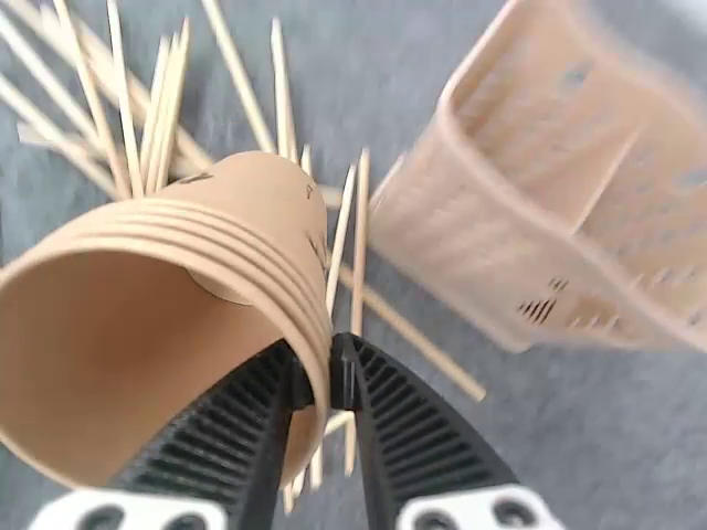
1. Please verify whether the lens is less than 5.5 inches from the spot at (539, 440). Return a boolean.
False
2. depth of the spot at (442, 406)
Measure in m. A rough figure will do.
0.10 meters, roughly.
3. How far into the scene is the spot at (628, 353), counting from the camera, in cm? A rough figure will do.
It's roughly 35 centimeters from the lens.
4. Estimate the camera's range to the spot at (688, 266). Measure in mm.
Around 228 millimeters.
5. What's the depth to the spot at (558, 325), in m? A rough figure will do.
Somewhere near 0.25 meters.
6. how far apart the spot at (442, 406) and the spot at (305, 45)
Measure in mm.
Just about 296 millimeters.
